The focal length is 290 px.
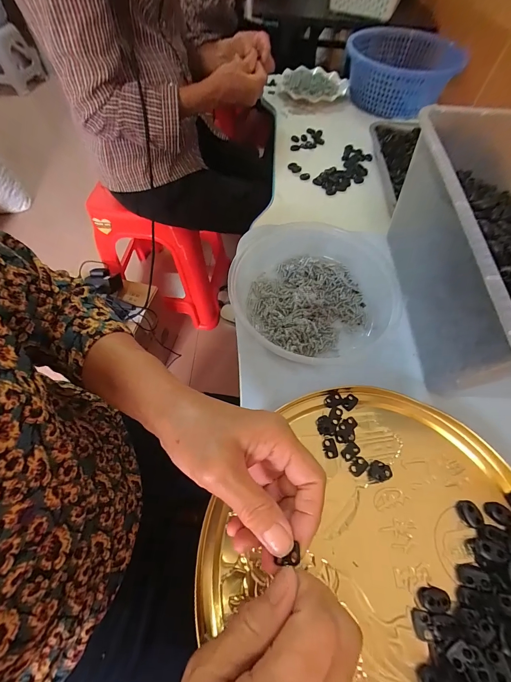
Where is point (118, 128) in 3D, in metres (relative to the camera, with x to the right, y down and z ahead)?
(-0.260, -0.405, 0.553)

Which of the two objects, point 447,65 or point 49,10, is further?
point 447,65

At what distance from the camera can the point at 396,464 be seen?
0.921 ft

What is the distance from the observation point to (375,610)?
228mm

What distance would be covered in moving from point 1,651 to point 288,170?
748 millimetres

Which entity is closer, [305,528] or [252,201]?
[305,528]

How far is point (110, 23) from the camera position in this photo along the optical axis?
1.580 ft

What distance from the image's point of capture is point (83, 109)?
527 mm

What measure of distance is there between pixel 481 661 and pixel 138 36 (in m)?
0.977

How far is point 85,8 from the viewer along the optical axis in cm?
44.8

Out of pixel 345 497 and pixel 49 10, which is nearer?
pixel 345 497

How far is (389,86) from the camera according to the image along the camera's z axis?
658mm

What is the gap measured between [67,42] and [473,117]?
0.599 m

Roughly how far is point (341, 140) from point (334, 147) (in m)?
0.021

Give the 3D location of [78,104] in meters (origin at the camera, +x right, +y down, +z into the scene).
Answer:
(-0.319, -0.425, 0.523)

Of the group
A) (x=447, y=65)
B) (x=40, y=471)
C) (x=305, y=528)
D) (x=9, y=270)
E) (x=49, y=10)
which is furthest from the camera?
(x=447, y=65)

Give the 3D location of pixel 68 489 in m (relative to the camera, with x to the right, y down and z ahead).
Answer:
(-0.162, 0.129, 0.253)

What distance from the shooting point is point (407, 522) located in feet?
0.845

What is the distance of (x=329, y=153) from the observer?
0.629 metres

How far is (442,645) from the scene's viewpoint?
0.216 meters

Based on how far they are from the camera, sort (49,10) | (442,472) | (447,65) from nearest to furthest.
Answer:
1. (442,472)
2. (49,10)
3. (447,65)

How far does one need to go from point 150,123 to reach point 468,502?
741 mm

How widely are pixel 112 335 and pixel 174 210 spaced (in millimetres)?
518
